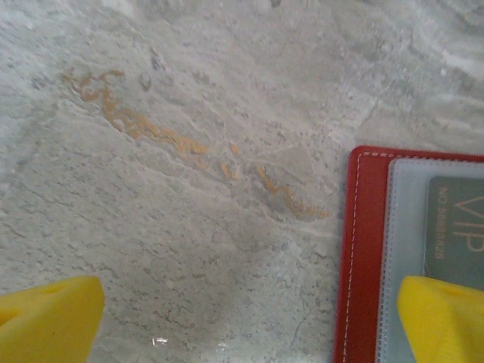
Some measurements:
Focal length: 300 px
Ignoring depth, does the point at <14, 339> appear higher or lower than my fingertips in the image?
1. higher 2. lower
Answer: 2.
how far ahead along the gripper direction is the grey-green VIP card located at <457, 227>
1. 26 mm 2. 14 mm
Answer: 1.
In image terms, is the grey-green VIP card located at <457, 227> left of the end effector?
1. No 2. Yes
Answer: 1.
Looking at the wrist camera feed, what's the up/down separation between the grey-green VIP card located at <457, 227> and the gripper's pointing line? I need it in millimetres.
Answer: Up by 8 mm.
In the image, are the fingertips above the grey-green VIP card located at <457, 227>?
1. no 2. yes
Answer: 1.
